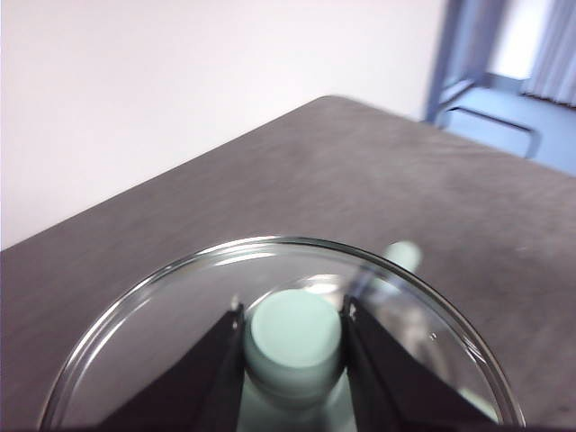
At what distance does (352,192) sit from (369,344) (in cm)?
59.8

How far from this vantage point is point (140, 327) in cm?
16.4

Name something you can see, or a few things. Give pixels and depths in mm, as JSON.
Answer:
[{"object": "mint knob", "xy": [294, 336], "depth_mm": 111}]

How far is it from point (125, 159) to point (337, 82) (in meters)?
0.571

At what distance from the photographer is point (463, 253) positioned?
1.890 ft

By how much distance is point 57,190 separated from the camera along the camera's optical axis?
0.570 metres

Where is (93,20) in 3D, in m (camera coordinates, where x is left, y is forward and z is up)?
(0.250, 0.510, 0.244)

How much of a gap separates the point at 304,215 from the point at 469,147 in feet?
1.319

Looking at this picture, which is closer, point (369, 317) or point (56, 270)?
point (369, 317)

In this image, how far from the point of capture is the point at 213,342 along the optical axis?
94mm

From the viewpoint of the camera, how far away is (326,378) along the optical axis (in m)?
0.108

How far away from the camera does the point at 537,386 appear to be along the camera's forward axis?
42.7cm

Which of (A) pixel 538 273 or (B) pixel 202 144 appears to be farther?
(B) pixel 202 144

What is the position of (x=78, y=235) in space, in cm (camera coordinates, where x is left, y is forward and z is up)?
(30.3, 57.6, -2.6)

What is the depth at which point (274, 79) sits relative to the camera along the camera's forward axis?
820 millimetres

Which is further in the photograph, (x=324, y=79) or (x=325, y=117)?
(x=324, y=79)

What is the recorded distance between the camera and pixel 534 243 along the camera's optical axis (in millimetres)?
598

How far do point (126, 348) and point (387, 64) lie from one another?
1.150 m
